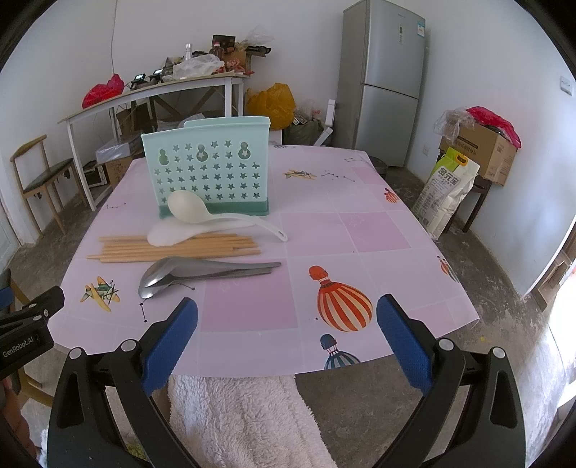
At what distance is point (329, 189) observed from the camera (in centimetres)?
42.5

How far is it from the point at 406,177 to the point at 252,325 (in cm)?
204.9

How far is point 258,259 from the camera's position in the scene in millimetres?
271

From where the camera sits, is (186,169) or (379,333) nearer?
(379,333)

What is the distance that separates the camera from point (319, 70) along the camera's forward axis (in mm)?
1709

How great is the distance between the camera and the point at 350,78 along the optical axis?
60.33 inches

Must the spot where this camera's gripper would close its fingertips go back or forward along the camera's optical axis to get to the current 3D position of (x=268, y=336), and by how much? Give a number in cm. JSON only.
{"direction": "forward", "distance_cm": 6.6}

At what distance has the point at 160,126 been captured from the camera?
1.316m

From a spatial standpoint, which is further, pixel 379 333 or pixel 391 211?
pixel 391 211

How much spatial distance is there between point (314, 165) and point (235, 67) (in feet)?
5.017

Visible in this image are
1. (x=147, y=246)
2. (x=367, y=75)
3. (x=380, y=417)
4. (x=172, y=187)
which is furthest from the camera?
(x=367, y=75)

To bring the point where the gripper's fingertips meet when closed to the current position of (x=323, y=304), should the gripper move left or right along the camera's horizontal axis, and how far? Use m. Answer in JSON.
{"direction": "right", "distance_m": 0.039}

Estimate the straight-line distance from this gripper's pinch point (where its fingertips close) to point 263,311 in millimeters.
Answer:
96

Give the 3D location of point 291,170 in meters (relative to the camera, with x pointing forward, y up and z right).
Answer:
(0.487, 0.155, 0.015)

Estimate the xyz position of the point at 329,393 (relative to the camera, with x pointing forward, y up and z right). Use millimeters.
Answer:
(532, -461, 131)

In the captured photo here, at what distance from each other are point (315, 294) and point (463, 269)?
3.834ft

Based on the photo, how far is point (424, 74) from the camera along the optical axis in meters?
1.292

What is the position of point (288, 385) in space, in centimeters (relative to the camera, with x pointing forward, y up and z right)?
(17.8, -14.0, 0.3)

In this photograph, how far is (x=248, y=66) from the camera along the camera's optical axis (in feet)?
5.077

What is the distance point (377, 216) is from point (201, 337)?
325 millimetres

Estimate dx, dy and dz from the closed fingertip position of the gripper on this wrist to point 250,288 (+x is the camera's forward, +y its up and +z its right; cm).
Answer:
(10.7, -1.9, -3.9)

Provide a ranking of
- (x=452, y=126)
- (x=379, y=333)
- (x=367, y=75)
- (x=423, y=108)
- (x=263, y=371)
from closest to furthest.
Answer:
1. (x=263, y=371)
2. (x=379, y=333)
3. (x=452, y=126)
4. (x=367, y=75)
5. (x=423, y=108)

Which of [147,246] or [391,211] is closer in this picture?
[147,246]

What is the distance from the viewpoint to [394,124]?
5.244 feet

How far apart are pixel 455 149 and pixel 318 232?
1.278 metres

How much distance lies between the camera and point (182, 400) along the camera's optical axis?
0.463 feet

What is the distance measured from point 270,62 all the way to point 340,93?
751mm
